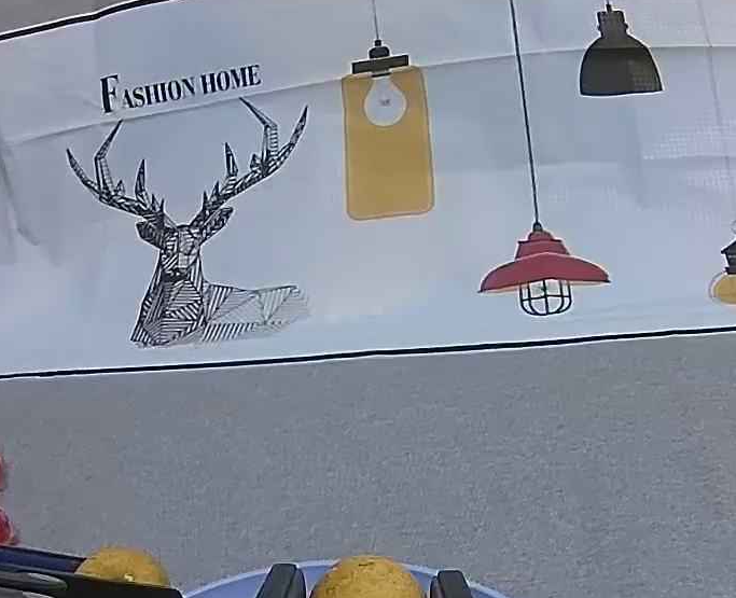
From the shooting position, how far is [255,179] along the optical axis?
577mm

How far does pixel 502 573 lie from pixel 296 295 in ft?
0.900

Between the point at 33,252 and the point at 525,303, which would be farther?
the point at 33,252

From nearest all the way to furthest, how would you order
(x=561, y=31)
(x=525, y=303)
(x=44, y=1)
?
(x=525, y=303) < (x=561, y=31) < (x=44, y=1)

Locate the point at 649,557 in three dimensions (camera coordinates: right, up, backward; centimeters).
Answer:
(11.3, -10.1, -29.5)

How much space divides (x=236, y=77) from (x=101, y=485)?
1.071ft

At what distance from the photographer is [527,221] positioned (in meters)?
0.525

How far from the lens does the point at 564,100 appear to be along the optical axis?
532mm

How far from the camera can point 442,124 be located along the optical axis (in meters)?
0.551

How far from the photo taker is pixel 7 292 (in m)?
0.591

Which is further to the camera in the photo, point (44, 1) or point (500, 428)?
point (44, 1)

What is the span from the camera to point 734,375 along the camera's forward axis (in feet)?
1.288

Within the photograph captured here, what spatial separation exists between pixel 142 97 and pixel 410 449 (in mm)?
367

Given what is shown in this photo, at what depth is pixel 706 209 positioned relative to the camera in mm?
503

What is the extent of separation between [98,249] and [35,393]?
0.147 metres

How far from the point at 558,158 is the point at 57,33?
39.9 centimetres

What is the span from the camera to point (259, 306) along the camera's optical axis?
0.533 m

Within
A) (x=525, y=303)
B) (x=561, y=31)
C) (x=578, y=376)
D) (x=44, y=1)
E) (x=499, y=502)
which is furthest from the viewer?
(x=44, y=1)

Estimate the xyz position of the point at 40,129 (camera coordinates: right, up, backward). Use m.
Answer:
(-0.262, 0.142, -0.604)

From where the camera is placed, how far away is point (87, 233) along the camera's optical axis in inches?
23.94

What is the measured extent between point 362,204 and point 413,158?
47 mm

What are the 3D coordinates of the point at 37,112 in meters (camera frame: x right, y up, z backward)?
(-0.265, 0.156, -0.602)

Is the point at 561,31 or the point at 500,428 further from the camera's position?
the point at 561,31
